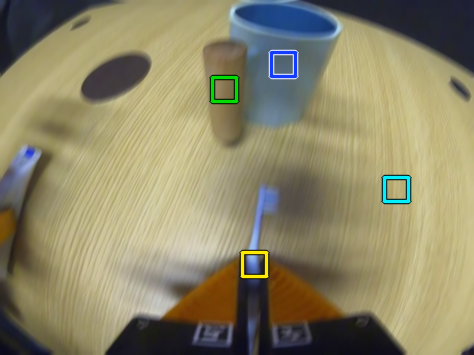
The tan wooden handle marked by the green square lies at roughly 4.6 inches from the camera.
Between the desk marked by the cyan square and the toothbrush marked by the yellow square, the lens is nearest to the toothbrush.
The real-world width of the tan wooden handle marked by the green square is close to 0.8 inches.
